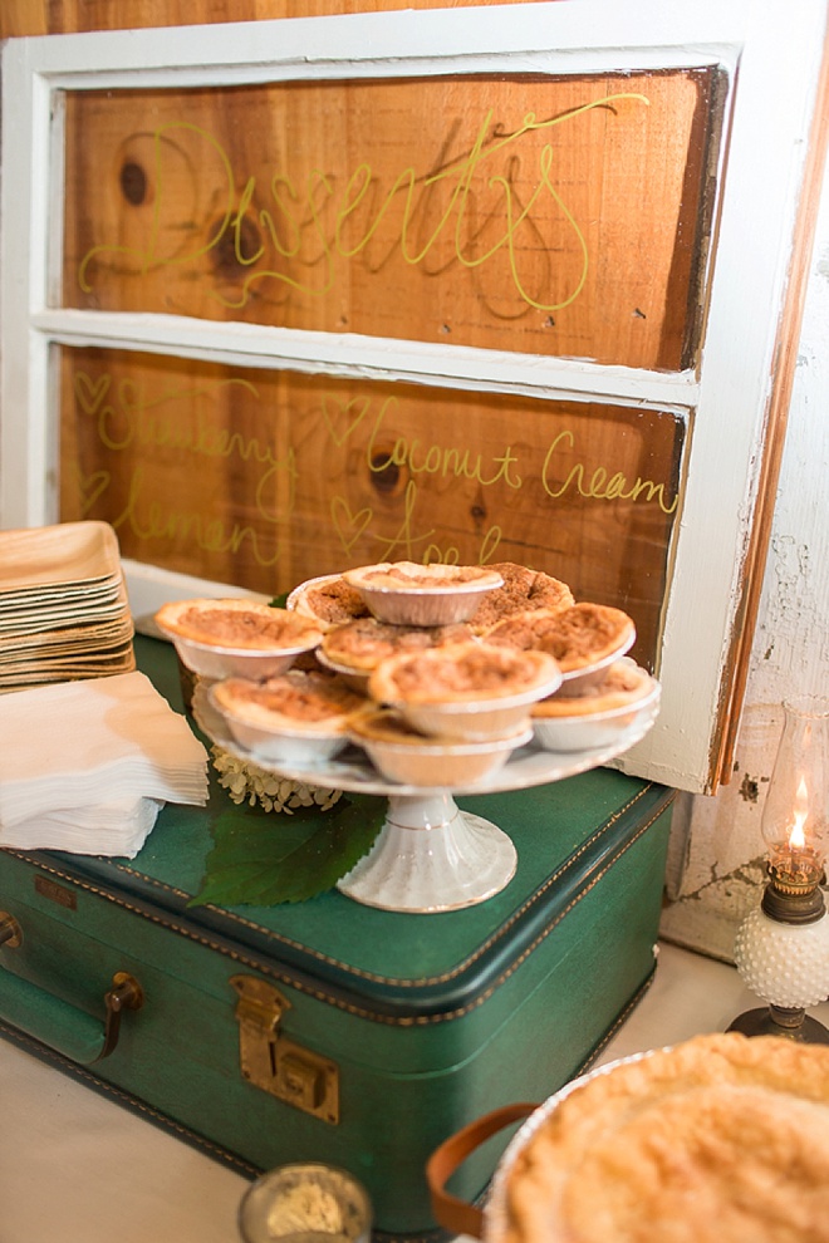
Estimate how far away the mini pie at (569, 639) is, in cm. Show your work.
Endpoints: (486, 639), (625, 613)
Real size ≈ 12.0 cm
Apparent size = √((625 - 486)² + (639 - 613)²) = 141 px
Focal length ≈ 1110 px
Depth = focal length × real size / apparent size = 1110 × 12.0 / 141 = 94.5 cm
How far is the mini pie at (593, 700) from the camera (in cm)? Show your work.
Endpoints: (535, 718), (637, 664)
Real size ≈ 9.2 cm
Apparent size = √((637 - 535)² + (718 - 664)²) = 115 px
Depth = focal length × real size / apparent size = 1110 × 9.2 / 115 = 88.8 cm
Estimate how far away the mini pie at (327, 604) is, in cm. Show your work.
Endpoints: (289, 610), (356, 591)
Real size ≈ 6.5 cm
Apparent size = √((356 - 289)² + (610 - 591)²) = 70 px
Depth = focal length × real size / apparent size = 1110 × 6.5 / 70 = 103.1 cm
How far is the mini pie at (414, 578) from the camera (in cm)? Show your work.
Endpoints: (344, 576), (500, 576)
Real size ≈ 13.9 cm
Apparent size = 500 - 344 = 156 px
Depth = focal length × real size / apparent size = 1110 × 13.9 / 156 = 98.9 cm
